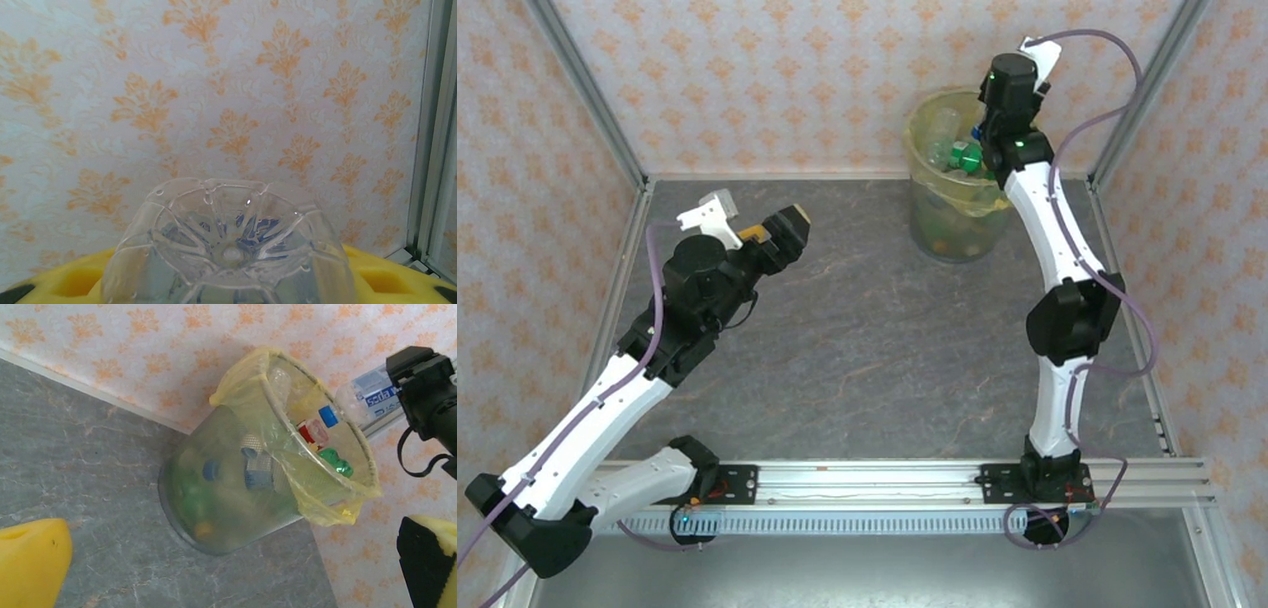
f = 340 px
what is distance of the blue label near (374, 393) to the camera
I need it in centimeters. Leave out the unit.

47.4

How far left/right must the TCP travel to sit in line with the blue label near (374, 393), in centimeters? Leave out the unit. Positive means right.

20.0

